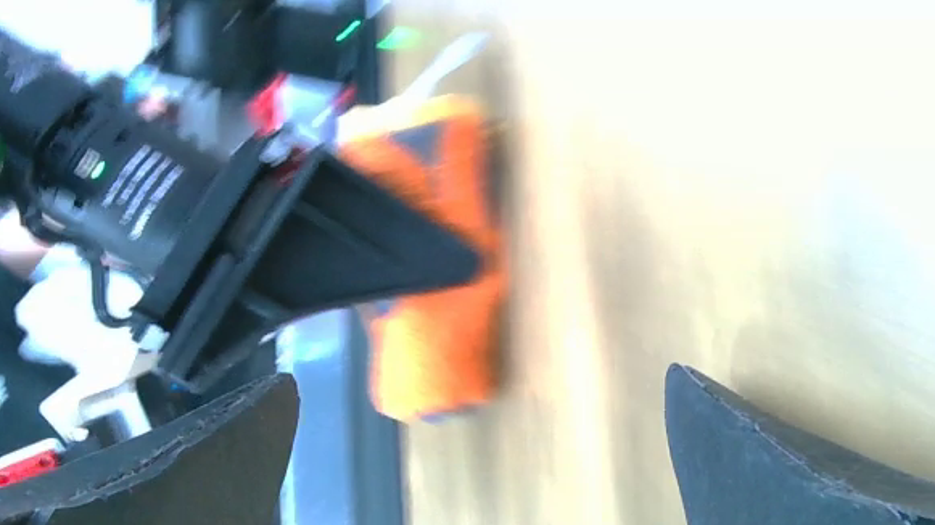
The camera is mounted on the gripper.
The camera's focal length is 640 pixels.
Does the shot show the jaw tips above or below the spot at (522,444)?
The jaw tips appear above the spot at (522,444) in the shot.
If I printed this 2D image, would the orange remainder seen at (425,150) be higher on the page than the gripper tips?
Yes.
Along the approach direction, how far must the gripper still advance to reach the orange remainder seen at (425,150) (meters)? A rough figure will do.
That'd be 0.12 meters.
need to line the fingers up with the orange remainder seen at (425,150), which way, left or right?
Left, as far as I can tell.
